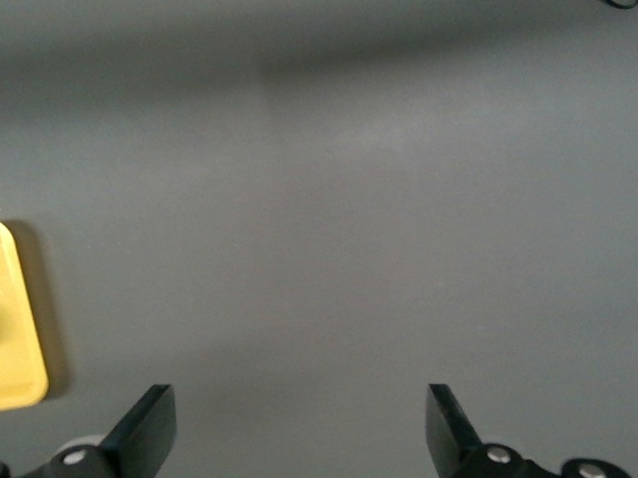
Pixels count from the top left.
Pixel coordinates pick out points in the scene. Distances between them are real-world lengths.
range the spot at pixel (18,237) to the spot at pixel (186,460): 40 cm
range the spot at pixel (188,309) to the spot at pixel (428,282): 34 cm
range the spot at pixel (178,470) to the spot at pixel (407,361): 37 cm
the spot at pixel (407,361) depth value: 61 cm
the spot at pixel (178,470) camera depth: 62 cm
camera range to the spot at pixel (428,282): 60 cm
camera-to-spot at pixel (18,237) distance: 59 cm
